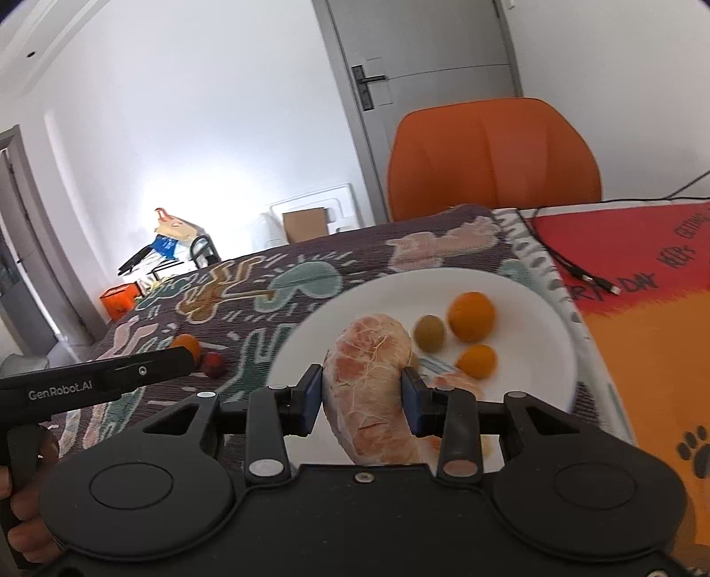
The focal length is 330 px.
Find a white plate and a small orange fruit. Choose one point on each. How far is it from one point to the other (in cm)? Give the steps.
White plate: at (531, 341), depth ≈ 20.3 cm
Small orange fruit: at (471, 311), depth ≈ 23.1 cm
Difference across the image ≈ 4.1 cm
Depth difference = 23.1 − 20.3 = 2.8 cm
Distance = √(difference across the image² + depth difference²) = √(4.1² + 2.8²) = 5.0 cm
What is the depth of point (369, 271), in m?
0.383
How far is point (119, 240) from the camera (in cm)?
191.8
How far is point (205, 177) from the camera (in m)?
1.663
